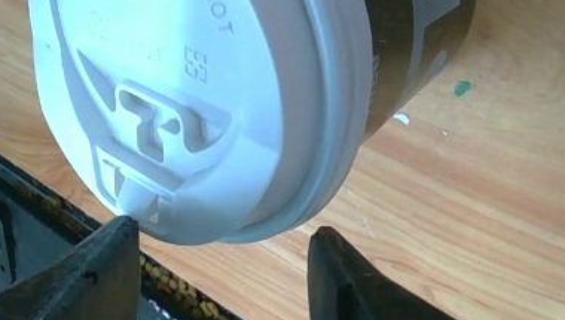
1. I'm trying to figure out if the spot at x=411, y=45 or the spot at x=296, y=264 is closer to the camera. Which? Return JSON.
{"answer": "spot at x=411, y=45"}
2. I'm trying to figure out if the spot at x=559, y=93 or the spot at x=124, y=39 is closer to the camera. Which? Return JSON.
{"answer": "spot at x=124, y=39"}
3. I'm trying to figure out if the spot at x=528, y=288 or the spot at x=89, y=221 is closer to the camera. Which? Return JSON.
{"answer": "spot at x=528, y=288"}
